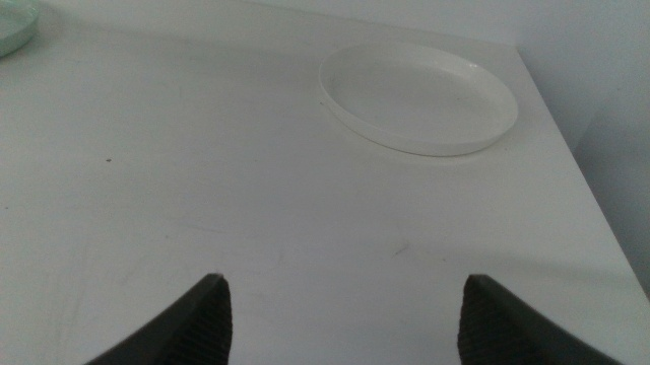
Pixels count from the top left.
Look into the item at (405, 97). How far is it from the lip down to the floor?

1.6 cm

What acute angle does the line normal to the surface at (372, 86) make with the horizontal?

89°

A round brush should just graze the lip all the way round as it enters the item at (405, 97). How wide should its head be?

17.6 cm

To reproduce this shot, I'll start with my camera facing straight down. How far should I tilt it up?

51°

